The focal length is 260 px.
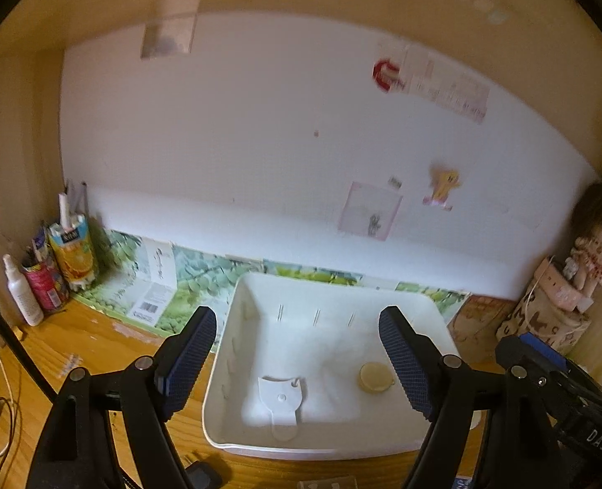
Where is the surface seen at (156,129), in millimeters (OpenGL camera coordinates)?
(-199, 158, -284)

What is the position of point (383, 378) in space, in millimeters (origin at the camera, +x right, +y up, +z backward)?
(120, -194, -319)

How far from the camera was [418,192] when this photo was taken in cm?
31.1

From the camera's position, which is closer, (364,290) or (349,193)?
(349,193)

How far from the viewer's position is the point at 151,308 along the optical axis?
366 millimetres

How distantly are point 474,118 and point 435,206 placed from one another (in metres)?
0.14

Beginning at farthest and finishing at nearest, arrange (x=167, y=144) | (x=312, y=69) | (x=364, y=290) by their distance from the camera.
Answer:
(x=364, y=290)
(x=167, y=144)
(x=312, y=69)

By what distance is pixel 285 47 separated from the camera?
0.23 m

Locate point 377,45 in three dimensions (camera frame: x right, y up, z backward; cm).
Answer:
(9.0, 23.1, -22.1)

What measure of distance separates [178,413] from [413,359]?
299 millimetres

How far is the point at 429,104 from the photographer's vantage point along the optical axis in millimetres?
251

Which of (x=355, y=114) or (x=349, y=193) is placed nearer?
(x=355, y=114)

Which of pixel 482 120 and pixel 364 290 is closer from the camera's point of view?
pixel 482 120

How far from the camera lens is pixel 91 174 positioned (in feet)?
1.04

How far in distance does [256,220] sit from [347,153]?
0.494 ft

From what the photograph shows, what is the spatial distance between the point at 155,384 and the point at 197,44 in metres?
0.35

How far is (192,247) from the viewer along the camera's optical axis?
37.3 centimetres

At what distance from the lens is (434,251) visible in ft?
1.16

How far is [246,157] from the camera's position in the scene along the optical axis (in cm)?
30.3

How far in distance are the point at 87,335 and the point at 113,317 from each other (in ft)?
0.20

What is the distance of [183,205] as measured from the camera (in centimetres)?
34.0

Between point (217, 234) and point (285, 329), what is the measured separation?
182mm

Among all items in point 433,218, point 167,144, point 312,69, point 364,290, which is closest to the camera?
point 312,69
